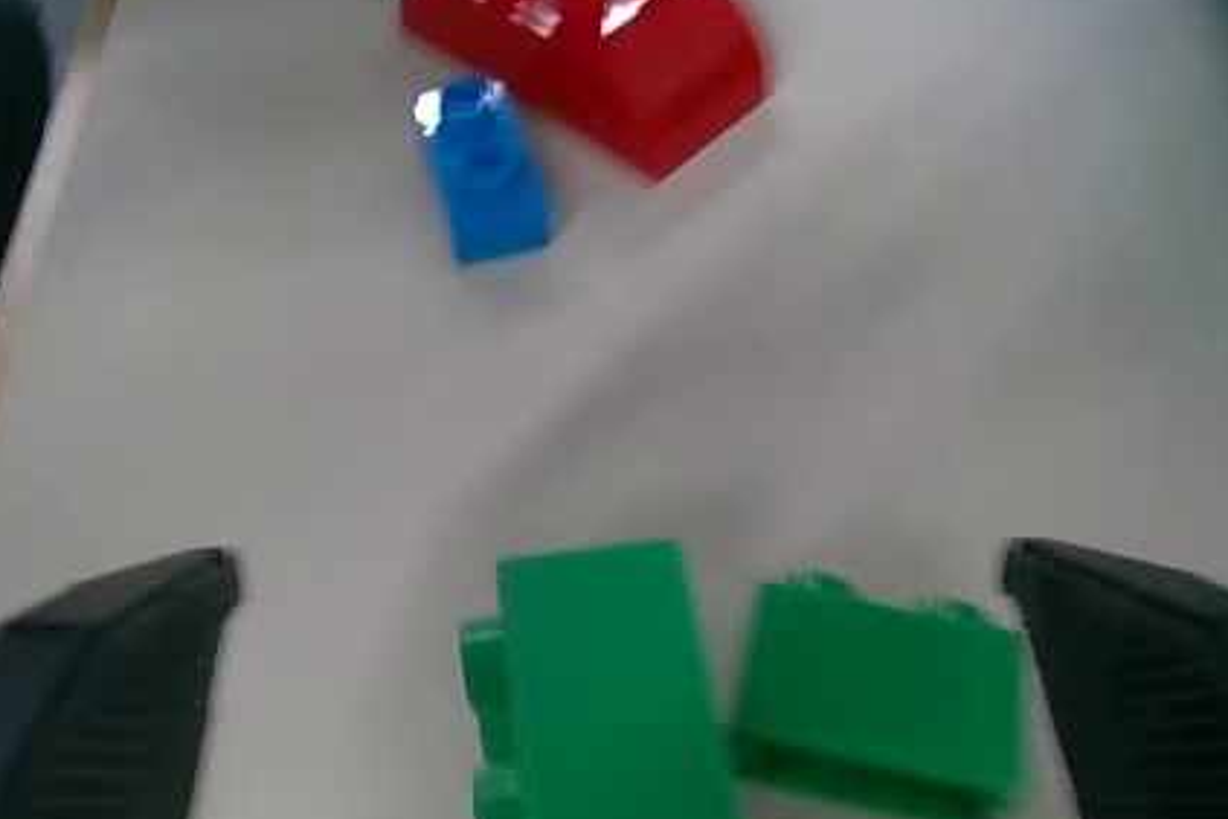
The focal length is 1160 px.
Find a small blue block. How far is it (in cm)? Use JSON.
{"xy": [483, 164], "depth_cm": 18.2}
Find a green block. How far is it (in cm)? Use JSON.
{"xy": [605, 794], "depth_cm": 10.8}
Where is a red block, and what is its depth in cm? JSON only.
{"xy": [619, 39], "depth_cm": 18.5}
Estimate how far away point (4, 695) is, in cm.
6.7
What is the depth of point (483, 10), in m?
0.19
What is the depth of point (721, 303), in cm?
17.7
